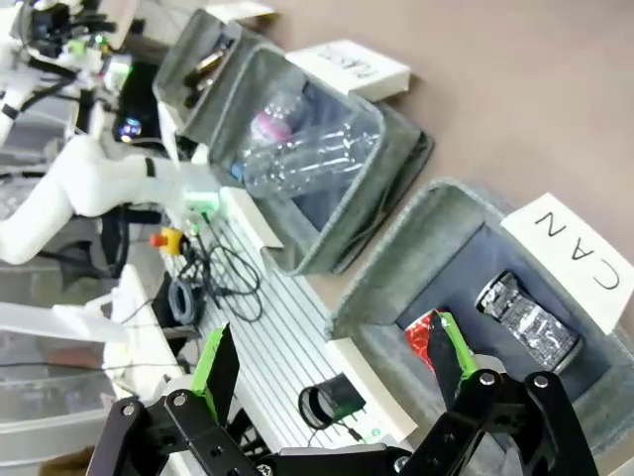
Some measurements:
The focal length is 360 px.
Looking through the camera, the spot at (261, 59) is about 17.8 inches away.
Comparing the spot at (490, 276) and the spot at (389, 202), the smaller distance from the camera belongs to the spot at (490, 276).
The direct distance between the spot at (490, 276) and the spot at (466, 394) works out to 10.6 inches.
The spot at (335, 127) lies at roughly 18.1 inches from the camera.
